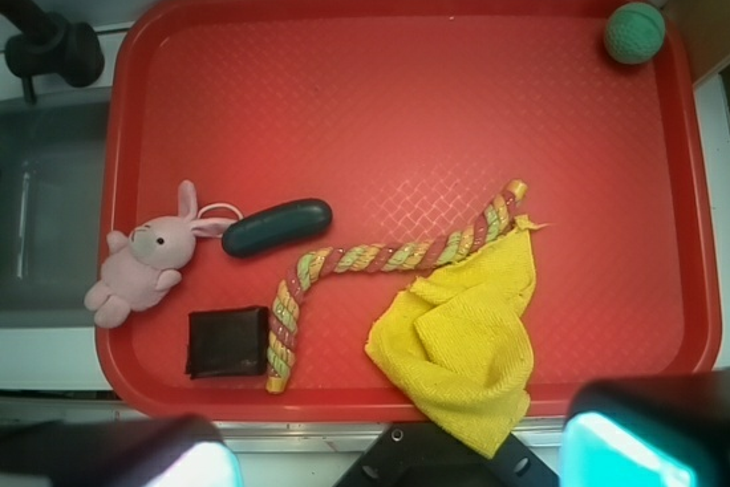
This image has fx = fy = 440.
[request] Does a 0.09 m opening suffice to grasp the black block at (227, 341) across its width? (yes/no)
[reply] Yes.
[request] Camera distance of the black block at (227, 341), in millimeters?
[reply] About 261 mm.
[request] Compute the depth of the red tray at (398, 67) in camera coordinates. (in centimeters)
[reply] About 29.8 cm.
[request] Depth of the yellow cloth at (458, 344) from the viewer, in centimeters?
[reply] About 25.9 cm.
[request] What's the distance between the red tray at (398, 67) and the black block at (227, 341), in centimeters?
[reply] About 21.3 cm.
